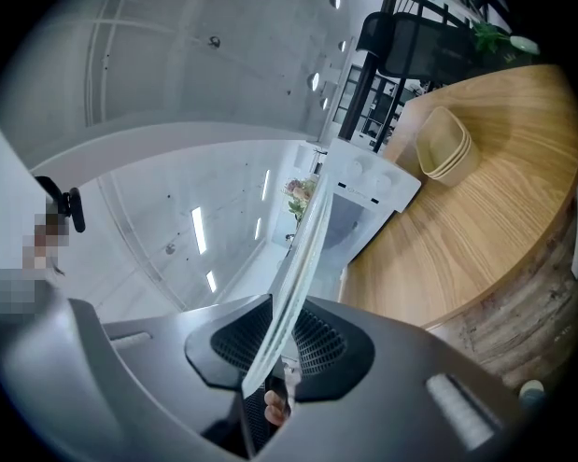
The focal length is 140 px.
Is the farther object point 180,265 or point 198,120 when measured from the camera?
point 180,265

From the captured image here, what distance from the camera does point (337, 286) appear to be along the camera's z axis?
0.502m

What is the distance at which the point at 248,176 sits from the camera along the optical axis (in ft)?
13.531

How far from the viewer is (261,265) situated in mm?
5665

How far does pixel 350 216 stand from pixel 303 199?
0.308 meters

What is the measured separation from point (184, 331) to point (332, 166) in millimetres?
369

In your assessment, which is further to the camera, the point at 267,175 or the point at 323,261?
the point at 267,175

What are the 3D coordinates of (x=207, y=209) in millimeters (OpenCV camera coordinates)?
(-2093, -546, 3292)

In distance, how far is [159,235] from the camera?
2.309 metres

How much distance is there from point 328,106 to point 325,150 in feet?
6.957

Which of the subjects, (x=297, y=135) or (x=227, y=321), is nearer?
(x=227, y=321)

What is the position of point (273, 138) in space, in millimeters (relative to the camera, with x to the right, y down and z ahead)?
(-292, -1735, 2335)

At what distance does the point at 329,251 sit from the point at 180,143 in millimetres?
1360

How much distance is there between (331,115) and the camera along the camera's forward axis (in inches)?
172.96

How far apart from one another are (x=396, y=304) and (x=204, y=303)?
235.10 inches

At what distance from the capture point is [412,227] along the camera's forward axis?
273 millimetres

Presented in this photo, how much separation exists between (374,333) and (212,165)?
368.4 cm

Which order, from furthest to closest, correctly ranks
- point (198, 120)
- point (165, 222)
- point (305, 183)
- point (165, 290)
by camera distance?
point (165, 290)
point (165, 222)
point (198, 120)
point (305, 183)

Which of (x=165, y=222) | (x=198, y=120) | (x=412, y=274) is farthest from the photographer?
(x=165, y=222)

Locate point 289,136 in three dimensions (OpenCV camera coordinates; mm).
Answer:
(9, -2250, 2968)

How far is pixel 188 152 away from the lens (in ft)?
7.096

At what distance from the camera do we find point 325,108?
429.1 cm

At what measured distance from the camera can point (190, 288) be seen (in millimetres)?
3747
